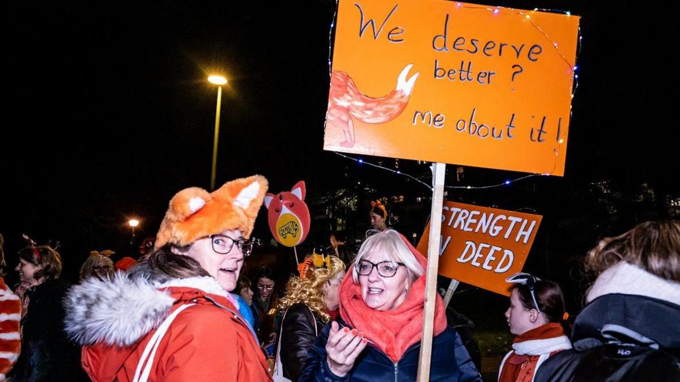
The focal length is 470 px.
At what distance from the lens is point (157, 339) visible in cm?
198

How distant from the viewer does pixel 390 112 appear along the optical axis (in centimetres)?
260

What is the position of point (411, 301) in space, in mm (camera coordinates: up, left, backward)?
(-712, -459, -3043)

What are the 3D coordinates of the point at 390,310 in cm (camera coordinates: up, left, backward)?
(-76, -32, -301)

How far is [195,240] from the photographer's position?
2400 millimetres

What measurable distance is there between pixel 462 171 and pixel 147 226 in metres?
16.1

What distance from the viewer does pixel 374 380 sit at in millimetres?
2779

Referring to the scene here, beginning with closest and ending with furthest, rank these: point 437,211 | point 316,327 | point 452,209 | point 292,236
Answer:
point 437,211 < point 316,327 < point 452,209 < point 292,236

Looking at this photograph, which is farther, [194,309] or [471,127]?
[471,127]

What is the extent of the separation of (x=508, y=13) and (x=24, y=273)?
5525 mm

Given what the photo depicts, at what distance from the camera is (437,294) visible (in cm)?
290

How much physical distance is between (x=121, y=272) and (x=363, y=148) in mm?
1347

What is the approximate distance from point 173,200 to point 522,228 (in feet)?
10.2

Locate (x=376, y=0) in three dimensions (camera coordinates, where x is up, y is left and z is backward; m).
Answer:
(1.06, -0.20, -2.63)

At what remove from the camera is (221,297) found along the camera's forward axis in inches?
87.4

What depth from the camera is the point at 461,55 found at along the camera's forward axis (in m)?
2.66

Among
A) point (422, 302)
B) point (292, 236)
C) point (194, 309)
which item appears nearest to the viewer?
point (194, 309)

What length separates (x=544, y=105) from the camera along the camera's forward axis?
2637mm

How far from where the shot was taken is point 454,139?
262 cm

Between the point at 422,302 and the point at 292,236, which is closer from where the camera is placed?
the point at 422,302

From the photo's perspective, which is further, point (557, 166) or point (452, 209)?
point (452, 209)

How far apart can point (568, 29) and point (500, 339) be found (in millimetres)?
11365

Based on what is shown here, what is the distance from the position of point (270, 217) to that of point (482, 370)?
5336mm
